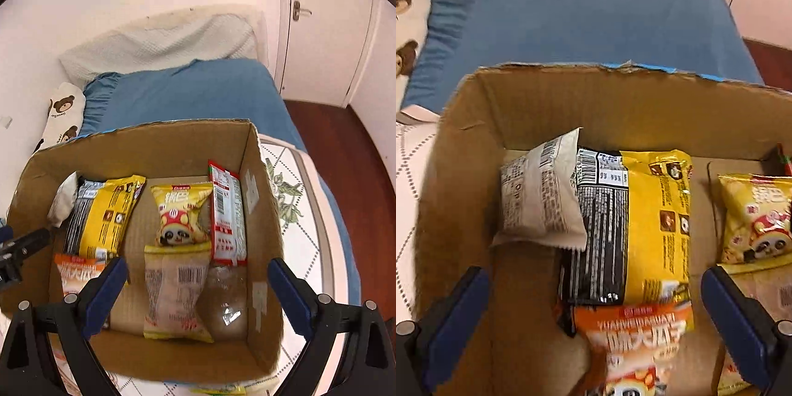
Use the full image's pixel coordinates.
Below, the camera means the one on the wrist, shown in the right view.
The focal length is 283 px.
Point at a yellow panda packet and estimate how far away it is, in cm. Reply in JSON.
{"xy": [759, 217], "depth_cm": 21.4}
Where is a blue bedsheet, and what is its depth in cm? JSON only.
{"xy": [583, 18], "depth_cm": 87.4}
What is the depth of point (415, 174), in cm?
24.6
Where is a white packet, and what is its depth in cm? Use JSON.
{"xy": [541, 194], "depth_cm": 19.5}
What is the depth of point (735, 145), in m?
0.254
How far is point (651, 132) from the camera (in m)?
0.234
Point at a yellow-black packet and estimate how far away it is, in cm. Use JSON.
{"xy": [639, 226], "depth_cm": 20.8}
